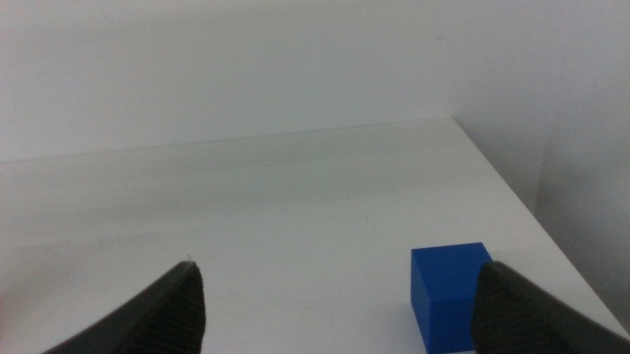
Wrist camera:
how much left or right till im lined up with the blue cube at column 451, row 294
7.6 centimetres right

Still short of the blue cube at column 451, row 294 after the jaws advance 20 centimetres straight ahead?
No

